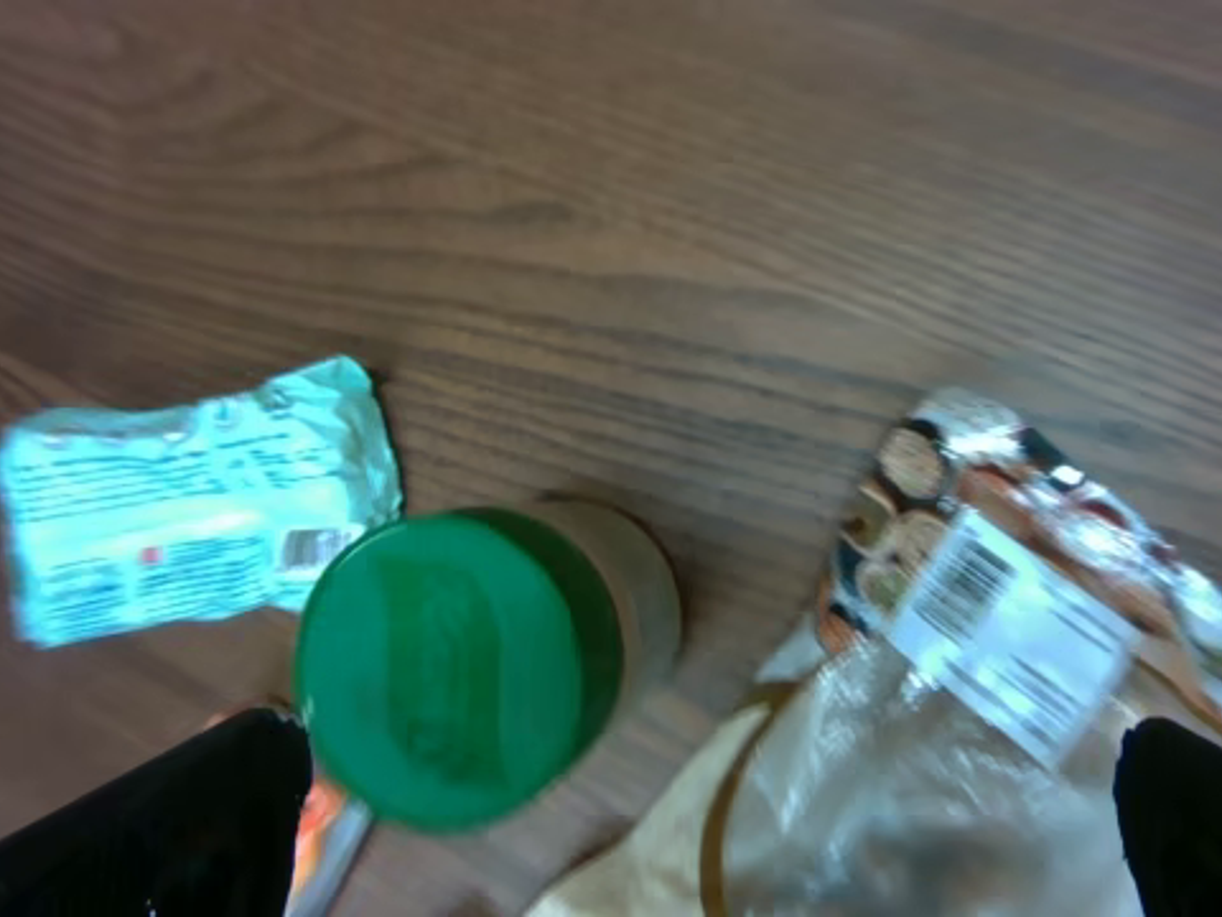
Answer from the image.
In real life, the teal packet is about 12 cm long.
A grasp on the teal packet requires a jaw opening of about 6 cm.
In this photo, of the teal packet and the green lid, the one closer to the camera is the green lid.
